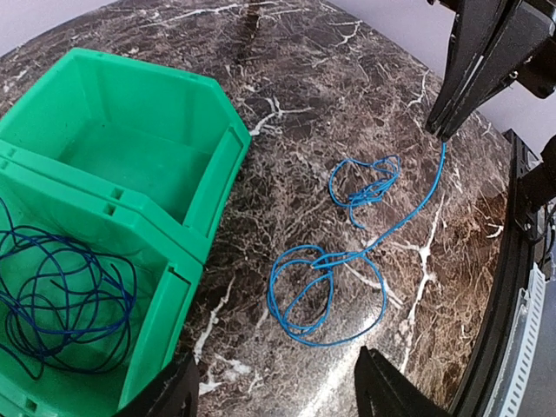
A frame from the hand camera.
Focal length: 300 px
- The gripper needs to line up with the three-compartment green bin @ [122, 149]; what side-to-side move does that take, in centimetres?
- left: 14.0 centimetres
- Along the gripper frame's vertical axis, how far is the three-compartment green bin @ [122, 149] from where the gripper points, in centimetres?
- up: 3.7 centimetres
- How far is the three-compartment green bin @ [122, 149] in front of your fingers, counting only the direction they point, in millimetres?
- 186 millimetres
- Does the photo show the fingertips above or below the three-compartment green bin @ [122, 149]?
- below
